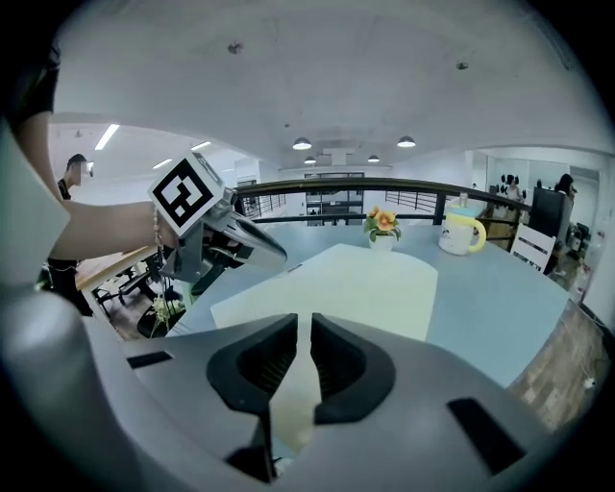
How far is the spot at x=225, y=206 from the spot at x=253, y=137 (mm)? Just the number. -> 4608
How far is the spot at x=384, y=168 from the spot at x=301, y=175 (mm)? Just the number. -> 3995
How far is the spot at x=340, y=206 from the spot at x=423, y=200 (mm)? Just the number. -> 3568
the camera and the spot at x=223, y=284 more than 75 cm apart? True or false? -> False.
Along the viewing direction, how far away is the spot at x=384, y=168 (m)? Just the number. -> 5.957
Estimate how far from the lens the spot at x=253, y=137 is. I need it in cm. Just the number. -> 343.7
